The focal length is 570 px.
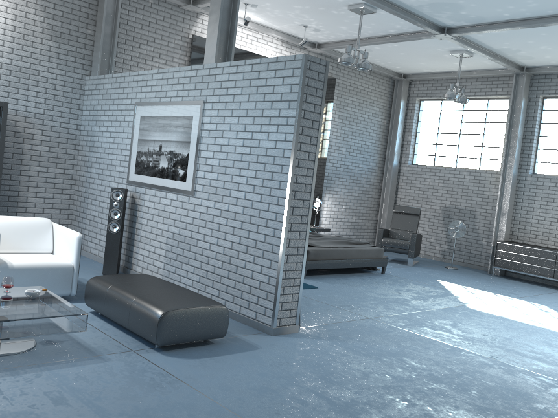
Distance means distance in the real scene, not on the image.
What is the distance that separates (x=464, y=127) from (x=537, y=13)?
4586mm

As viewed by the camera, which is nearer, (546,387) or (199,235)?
(546,387)

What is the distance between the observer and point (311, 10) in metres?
8.77

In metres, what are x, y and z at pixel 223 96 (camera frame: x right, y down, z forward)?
(-0.56, -1.14, 5.83)

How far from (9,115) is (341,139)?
6516 mm

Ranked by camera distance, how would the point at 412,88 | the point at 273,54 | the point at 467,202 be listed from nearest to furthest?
the point at 273,54 < the point at 467,202 < the point at 412,88

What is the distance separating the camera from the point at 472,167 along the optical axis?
39.1 feet

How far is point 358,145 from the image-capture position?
1240 centimetres

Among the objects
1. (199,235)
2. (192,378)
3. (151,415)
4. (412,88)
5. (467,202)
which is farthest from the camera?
(412,88)

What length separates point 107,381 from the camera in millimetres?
3689

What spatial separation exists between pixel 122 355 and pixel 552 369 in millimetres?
3658

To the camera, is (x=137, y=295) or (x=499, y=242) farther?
(x=499, y=242)

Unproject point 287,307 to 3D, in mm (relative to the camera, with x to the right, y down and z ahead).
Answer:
(77, 886, 5201)

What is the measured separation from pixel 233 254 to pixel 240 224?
0.30 metres

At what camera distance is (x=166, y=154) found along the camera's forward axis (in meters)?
6.55

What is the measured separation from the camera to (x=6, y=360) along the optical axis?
3875 millimetres

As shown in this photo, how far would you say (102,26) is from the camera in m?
8.06

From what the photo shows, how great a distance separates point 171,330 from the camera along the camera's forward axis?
4.36 metres

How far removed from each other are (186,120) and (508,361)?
4036 mm

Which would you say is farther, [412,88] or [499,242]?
[412,88]

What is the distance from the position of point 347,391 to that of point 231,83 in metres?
3.23

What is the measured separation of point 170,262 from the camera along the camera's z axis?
6.41 m

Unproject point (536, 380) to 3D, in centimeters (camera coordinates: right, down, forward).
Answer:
(211, 141, 466)
